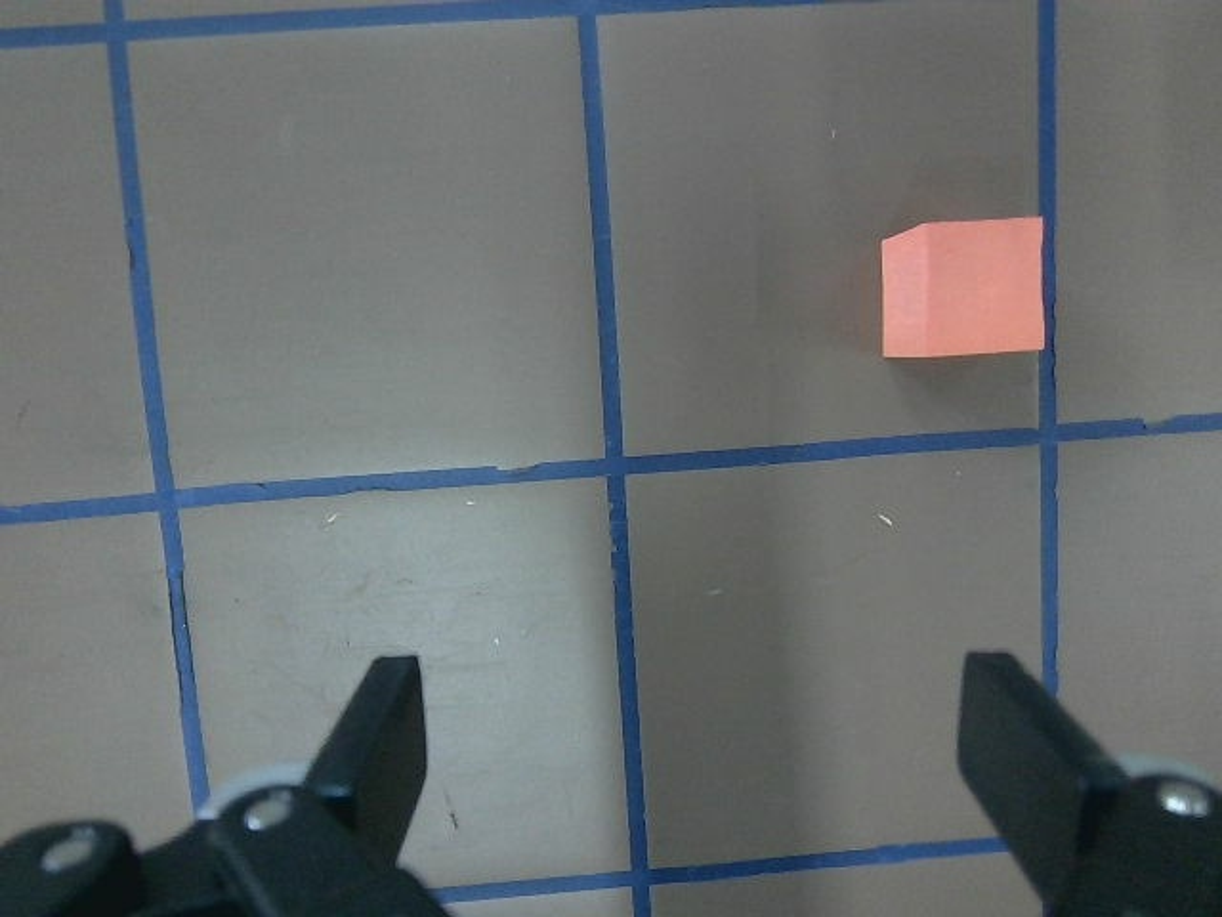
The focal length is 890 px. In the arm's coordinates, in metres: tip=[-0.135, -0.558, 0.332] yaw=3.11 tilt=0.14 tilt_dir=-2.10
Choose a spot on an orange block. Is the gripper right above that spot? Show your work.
Orange block: at (961, 281)
Spot straight below the gripper: (623, 476)
Offset right in the picture ~ 0.159 m
Offset up in the picture ~ 0.096 m
Picture right, in the arm's axes = (cos(yaw), sin(yaw)) = (cos(3.11), sin(3.11)) = (-1.000, 0.032)
Picture up, in the arm's axes = (-sin(yaw), cos(yaw)) = (-0.032, -1.000)
Move = offset right * picture right + offset up * picture up = 0.159 * (-1.000, 0.032) + 0.096 * (-0.032, -1.000) = (-0.162, -0.091) m
New position = tip + move = (-0.135, -0.558) + (-0.162, -0.091) = (-0.297, -0.649) m
Distance to move = sqrt((-0.162)**2 + (-0.091)**2) = 0.186 m
Lined up (within 0.02 m)? 0.186 >= 0.02, so no
